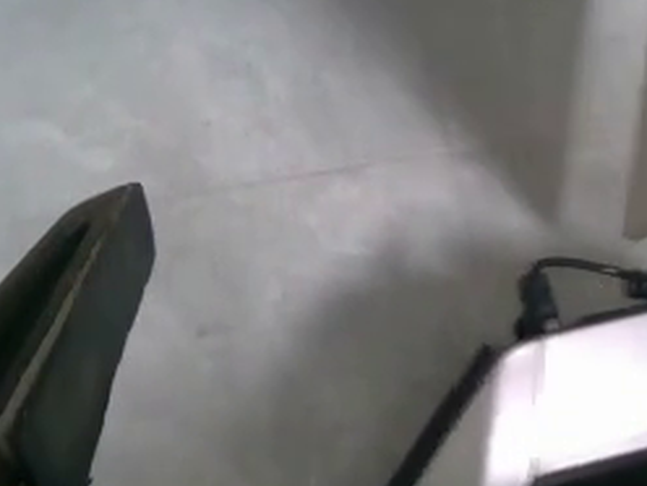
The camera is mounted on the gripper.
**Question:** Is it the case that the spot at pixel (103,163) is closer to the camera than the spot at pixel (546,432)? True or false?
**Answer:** false

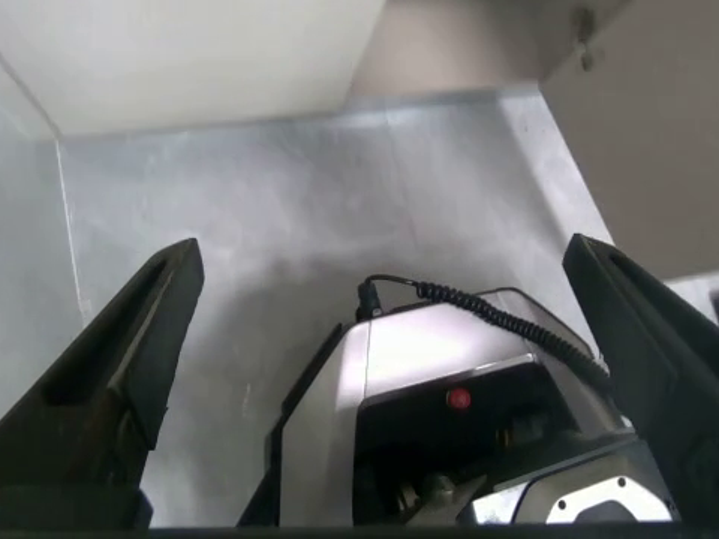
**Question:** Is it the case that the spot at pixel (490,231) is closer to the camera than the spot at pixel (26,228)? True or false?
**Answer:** false

